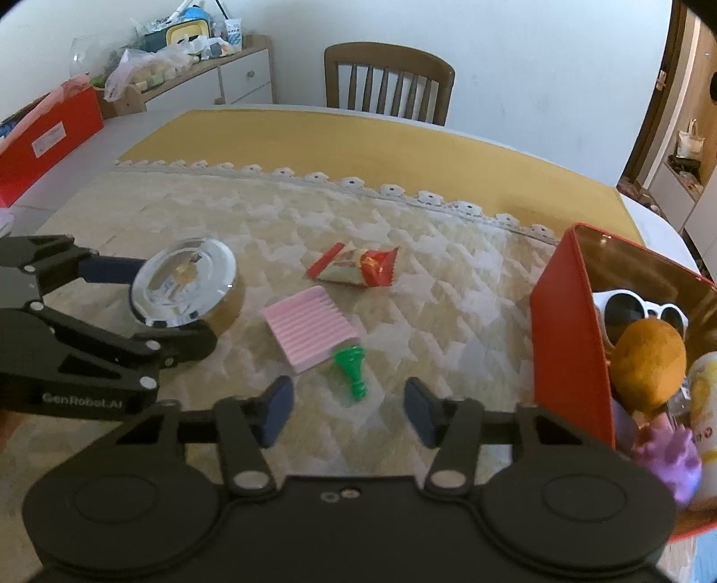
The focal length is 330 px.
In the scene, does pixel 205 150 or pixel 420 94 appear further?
pixel 420 94

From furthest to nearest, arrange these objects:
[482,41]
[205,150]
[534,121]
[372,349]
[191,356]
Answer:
[534,121], [482,41], [205,150], [372,349], [191,356]

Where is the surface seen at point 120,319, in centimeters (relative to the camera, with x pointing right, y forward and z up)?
(-16.1, 19.2, -0.8)

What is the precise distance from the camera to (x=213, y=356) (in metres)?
0.178

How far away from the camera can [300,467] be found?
0.468 ft

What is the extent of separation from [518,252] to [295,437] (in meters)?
0.208

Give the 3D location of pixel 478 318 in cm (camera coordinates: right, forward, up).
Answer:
(7.9, 19.8, -0.7)

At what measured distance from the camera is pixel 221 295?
17.5cm

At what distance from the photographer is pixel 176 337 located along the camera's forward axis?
0.150 m

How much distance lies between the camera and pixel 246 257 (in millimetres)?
226

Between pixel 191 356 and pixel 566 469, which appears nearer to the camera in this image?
pixel 566 469

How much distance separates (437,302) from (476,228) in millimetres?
89

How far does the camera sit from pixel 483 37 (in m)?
0.677

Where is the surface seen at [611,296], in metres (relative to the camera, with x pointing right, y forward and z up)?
(0.170, 0.169, 0.007)

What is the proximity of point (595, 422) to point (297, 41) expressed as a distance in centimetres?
120.8

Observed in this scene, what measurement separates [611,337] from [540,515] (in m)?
0.184

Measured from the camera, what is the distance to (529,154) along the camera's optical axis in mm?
350

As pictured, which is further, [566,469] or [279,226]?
[279,226]

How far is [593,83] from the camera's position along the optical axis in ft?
2.092

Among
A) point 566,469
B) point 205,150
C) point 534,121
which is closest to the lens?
point 566,469

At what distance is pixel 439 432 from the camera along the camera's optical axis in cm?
9.3

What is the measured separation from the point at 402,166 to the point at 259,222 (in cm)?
15.2

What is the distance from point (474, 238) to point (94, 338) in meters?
0.253
